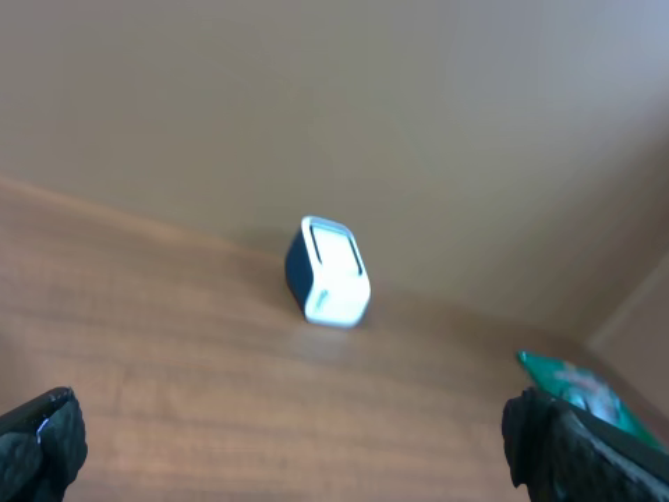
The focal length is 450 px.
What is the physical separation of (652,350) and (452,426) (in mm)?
661

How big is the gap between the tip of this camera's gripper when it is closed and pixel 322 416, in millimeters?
354

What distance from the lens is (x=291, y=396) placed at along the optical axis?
430 millimetres

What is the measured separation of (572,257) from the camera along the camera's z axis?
886 mm

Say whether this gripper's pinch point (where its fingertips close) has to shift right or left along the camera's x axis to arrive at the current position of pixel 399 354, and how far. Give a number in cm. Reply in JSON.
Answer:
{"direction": "right", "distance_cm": 9.1}

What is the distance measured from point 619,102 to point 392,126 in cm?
38.1

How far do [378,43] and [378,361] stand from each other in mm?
396

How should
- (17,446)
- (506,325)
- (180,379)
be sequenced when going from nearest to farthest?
(17,446) → (180,379) → (506,325)

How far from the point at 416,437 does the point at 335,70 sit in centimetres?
43.9

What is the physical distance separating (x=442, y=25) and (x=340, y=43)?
5.36 inches

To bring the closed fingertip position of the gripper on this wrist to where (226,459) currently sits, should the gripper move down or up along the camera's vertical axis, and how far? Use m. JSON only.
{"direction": "down", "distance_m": 0.123}

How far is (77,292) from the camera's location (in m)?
0.409

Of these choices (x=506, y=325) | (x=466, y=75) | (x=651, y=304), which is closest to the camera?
(x=466, y=75)

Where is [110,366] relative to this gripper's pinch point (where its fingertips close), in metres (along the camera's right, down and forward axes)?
(-0.175, 0.060, 0.261)

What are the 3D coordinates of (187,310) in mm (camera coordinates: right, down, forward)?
(-155, 62, 467)

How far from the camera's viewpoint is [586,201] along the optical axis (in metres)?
0.820

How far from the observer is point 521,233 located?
0.817m

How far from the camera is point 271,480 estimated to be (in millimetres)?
339

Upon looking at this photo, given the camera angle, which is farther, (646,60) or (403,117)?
(646,60)

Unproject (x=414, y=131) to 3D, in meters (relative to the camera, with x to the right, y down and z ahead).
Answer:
(0.112, -0.169, 0.650)

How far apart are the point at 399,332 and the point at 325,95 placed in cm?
34.1

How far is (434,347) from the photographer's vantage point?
0.663 meters

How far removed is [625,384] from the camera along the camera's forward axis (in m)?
0.929

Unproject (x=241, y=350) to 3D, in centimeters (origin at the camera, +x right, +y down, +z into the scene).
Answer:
(-9.5, 10.1, 45.4)

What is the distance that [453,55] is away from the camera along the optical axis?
60.9 centimetres

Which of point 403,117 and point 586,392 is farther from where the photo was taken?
point 586,392

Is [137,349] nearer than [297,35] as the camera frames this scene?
Yes
